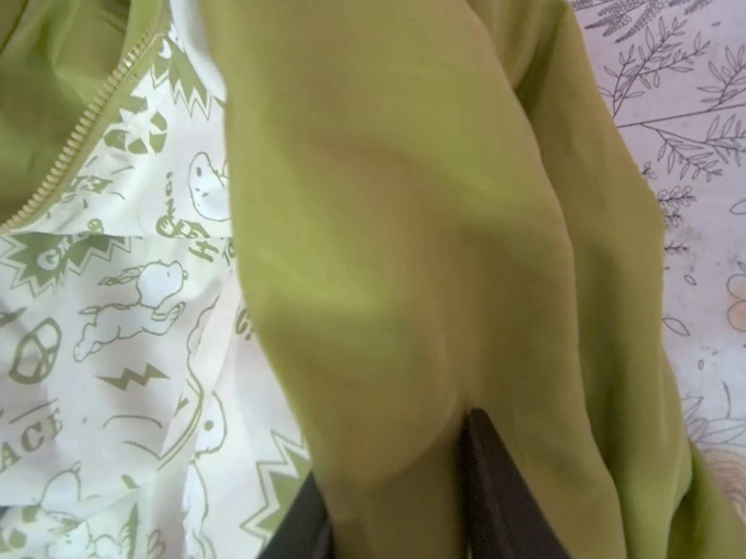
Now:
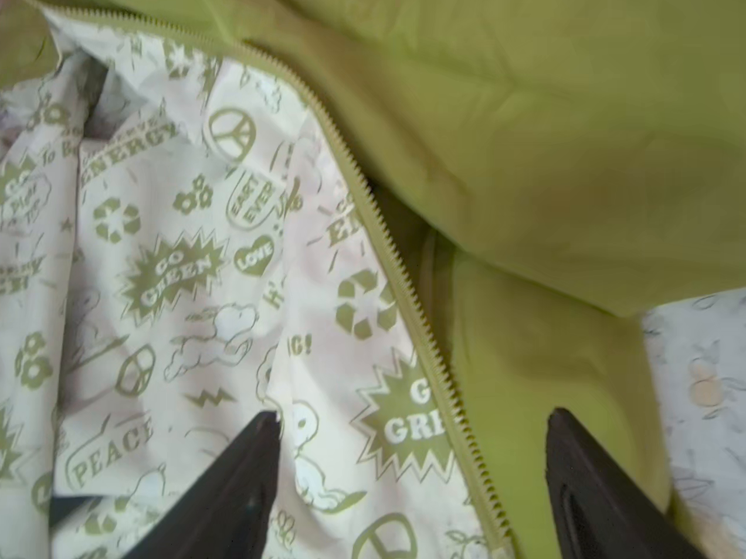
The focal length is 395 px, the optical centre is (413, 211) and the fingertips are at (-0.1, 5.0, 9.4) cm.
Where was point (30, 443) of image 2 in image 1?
out of view
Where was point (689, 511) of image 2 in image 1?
[719, 466]
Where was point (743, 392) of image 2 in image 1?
out of view
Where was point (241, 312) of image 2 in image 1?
[168, 269]
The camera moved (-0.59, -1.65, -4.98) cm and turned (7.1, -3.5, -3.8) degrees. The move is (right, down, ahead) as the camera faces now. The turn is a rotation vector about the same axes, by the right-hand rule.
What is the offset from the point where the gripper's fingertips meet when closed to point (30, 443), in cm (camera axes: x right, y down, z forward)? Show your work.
Match in image 1: out of view, so can't triangulate
Depth by eye ≈ 22.0 cm
Right of the camera ≈ -21.3 cm
Down from the camera ≈ 12.2 cm
From the fingertips = (right, down, depth) - fingertips = (-21.3, 12.2, 22.0) - (-0.1, 5.0, 9.4) = (-21.2, 7.2, 12.6) cm
If I closed now, would that point be between the fingertips? no
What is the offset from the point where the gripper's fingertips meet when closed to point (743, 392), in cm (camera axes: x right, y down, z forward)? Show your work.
Match in image 1: out of view, so can't triangulate
Depth by eye ≈ 18.0 cm
Right of the camera ≈ 15.1 cm
Down from the camera ≈ 7.7 cm
From the fingertips = (right, down, depth) - fingertips = (15.1, 7.7, 18.0) - (-0.1, 5.0, 9.4) = (15.2, 2.7, 8.6) cm
If I closed now, would that point be between the fingertips? no
